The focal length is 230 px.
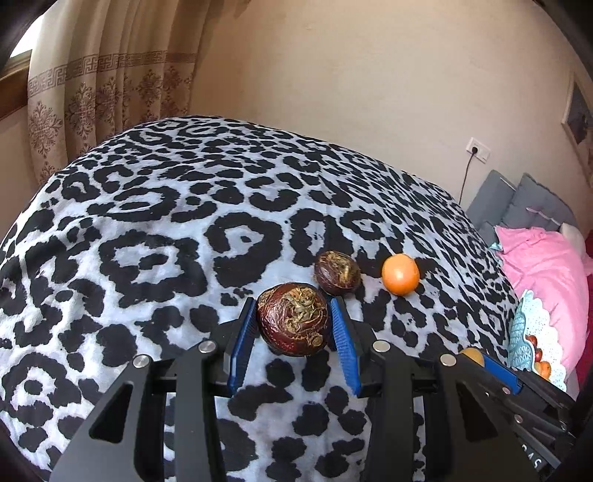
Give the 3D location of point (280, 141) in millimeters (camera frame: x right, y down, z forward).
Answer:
(-24, -180, 368)

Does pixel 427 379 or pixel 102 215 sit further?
pixel 102 215

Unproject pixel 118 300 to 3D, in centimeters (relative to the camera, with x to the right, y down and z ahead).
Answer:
(-12.5, 3.9, 12.3)

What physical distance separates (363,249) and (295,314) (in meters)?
0.147

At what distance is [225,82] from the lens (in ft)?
2.785

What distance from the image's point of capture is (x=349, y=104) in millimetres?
879

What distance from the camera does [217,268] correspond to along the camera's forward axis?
0.559ft

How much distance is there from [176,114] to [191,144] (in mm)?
877

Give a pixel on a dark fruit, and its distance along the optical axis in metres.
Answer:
(294, 319), 0.106 metres

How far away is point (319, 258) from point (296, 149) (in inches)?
9.71

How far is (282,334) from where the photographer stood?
105 millimetres

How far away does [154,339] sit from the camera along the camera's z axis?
117 mm

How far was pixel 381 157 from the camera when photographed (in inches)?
40.12

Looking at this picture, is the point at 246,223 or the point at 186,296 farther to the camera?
the point at 246,223

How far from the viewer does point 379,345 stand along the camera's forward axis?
0.077m

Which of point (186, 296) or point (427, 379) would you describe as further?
point (186, 296)

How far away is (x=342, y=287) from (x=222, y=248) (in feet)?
0.337

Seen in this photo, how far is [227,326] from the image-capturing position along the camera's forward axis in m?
0.093
